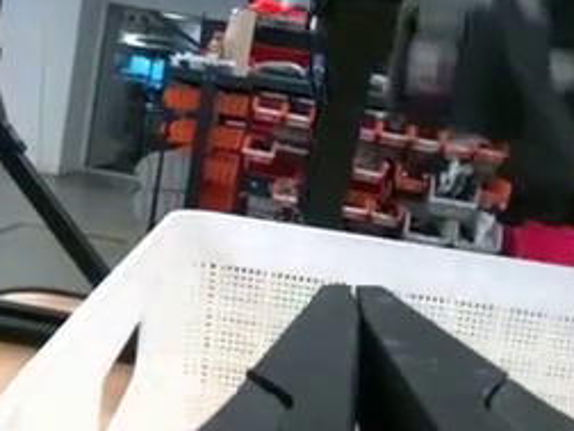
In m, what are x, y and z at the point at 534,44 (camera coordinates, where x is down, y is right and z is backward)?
(-0.071, 0.102, -0.304)

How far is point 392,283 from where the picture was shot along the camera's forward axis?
15.39 inches

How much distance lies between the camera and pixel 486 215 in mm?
2181

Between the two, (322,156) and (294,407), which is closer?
(294,407)

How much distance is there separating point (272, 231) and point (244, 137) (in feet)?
6.547

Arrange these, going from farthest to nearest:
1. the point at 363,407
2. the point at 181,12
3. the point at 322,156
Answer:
the point at 181,12
the point at 322,156
the point at 363,407

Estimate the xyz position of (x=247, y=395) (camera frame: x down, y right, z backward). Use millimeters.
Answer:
(17, -4, -70)

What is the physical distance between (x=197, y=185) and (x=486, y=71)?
2190 mm

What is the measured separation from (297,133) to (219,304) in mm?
1917

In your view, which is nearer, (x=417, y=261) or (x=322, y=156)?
(x=417, y=261)

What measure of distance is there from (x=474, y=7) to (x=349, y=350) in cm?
25.9

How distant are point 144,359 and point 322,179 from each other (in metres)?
0.417

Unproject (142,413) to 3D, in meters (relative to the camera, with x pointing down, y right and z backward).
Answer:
(0.095, -0.070, -0.357)

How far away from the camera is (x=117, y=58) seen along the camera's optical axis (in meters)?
4.795

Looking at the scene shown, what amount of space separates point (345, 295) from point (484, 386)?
0.031 metres

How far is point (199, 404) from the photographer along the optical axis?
38.6 centimetres

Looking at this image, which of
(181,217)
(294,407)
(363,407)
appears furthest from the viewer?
(181,217)

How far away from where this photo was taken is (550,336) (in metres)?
0.390

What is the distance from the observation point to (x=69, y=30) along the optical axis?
4.768 metres

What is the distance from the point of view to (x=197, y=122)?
2477mm

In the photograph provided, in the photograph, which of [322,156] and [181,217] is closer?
[181,217]

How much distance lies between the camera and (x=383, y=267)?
391mm

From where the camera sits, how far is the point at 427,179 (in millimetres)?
2176
